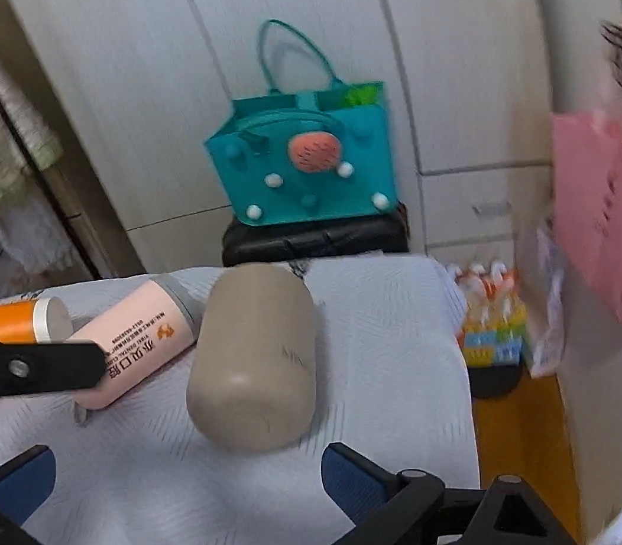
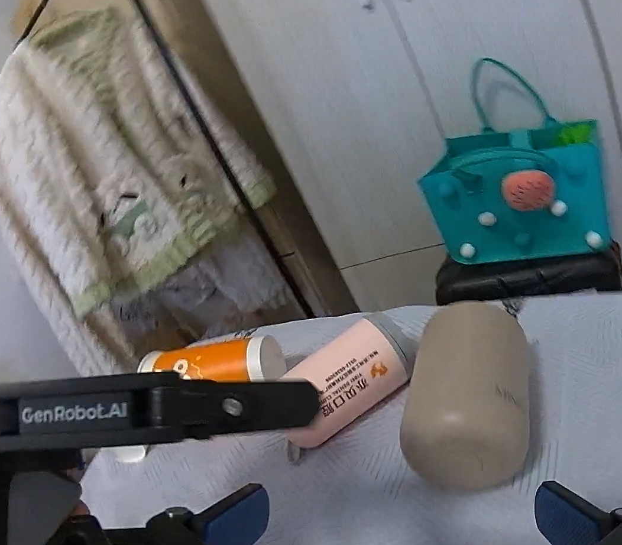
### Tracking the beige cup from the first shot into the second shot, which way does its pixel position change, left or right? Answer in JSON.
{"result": "right"}

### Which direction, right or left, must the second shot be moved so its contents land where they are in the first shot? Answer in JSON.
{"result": "left"}

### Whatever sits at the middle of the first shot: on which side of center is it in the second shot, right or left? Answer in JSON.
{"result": "right"}

